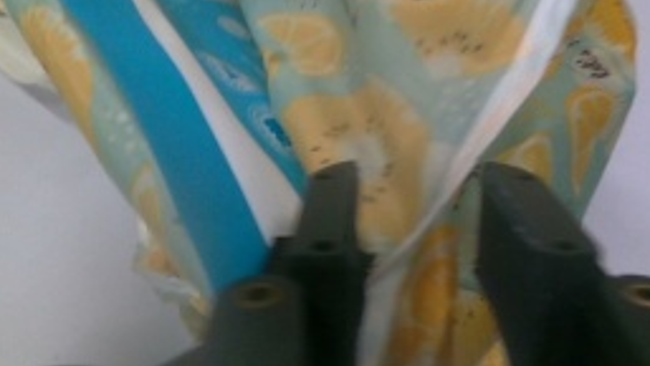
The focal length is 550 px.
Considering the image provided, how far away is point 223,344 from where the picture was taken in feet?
0.206

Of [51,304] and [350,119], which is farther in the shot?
[51,304]

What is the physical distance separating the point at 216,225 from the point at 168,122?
0.071 ft

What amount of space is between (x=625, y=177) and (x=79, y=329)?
13.55 inches

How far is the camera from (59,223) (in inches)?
14.74

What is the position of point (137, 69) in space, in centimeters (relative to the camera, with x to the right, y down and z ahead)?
(-3.5, -2.2, 10.7)

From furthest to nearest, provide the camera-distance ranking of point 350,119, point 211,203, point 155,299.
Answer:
point 155,299, point 350,119, point 211,203

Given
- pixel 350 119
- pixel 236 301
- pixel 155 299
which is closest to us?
pixel 236 301

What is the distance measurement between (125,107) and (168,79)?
0.044 ft

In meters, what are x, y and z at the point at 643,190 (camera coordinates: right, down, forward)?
(0.184, 0.004, 0.302)

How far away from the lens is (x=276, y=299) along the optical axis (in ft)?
0.230

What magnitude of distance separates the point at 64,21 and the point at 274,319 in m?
0.071

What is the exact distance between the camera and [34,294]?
0.369 metres

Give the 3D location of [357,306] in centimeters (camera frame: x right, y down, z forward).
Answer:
(0.5, 1.8, 7.9)

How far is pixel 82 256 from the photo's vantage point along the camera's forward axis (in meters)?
0.366

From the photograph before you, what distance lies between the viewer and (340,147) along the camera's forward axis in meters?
0.124

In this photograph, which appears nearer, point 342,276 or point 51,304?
point 342,276

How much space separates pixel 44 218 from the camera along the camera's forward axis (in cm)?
37.8

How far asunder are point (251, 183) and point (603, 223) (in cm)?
26.1

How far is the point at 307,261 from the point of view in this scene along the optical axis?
76 mm

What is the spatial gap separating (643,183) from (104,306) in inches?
13.15

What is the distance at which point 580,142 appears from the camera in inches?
5.91

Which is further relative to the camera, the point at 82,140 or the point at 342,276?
the point at 82,140
